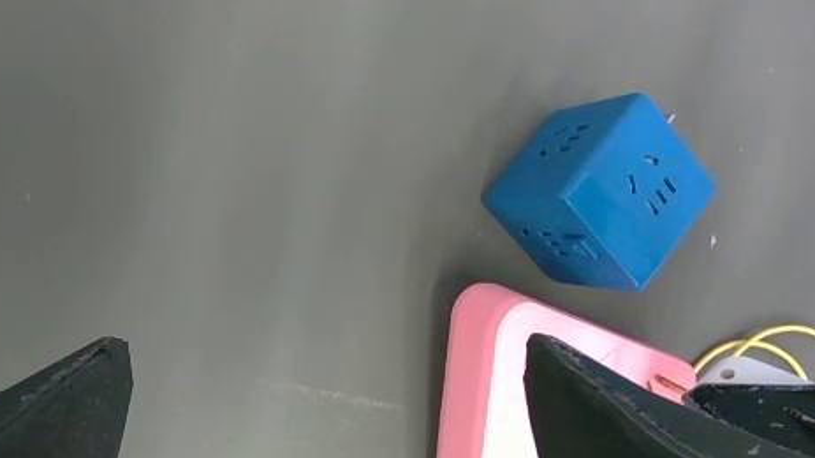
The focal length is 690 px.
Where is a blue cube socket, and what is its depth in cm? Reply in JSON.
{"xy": [606, 189], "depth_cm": 26.9}
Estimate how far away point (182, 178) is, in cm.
27.4
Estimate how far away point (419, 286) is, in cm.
31.1
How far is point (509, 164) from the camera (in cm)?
32.1
